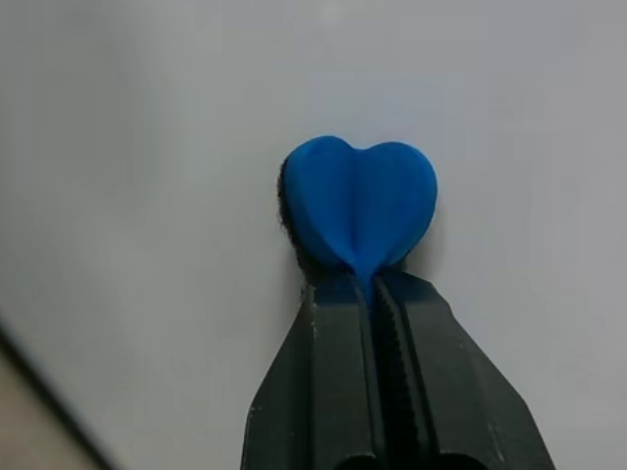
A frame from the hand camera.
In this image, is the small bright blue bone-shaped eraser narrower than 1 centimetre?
No
